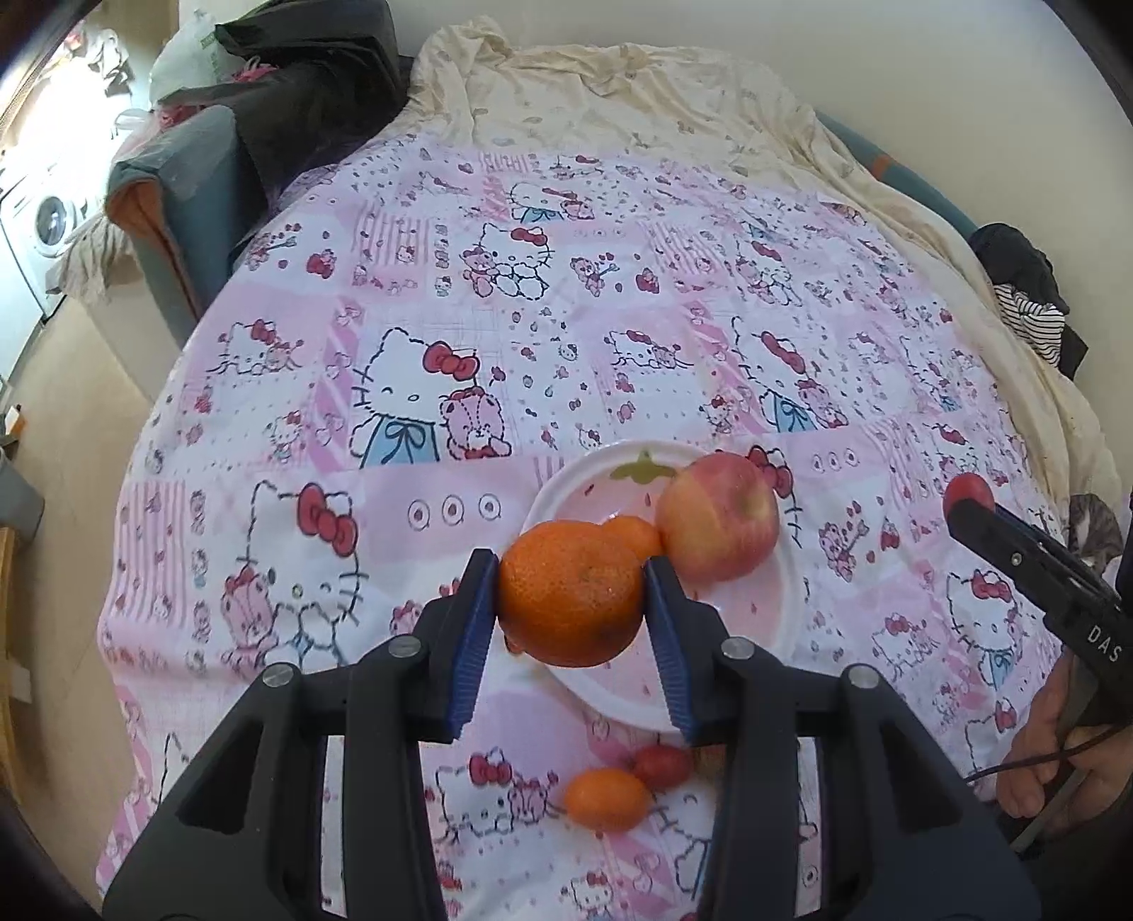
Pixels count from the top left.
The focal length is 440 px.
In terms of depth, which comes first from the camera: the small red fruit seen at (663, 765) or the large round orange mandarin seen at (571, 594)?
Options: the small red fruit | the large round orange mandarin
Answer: the large round orange mandarin
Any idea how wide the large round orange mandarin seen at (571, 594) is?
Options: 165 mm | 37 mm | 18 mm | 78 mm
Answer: 37 mm
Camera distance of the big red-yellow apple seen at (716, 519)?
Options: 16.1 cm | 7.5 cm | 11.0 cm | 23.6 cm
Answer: 23.6 cm
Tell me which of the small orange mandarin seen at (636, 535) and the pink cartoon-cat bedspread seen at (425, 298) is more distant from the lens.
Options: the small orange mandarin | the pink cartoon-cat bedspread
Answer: the pink cartoon-cat bedspread
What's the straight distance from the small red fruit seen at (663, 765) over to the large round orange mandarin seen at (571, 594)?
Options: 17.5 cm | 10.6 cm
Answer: 17.5 cm
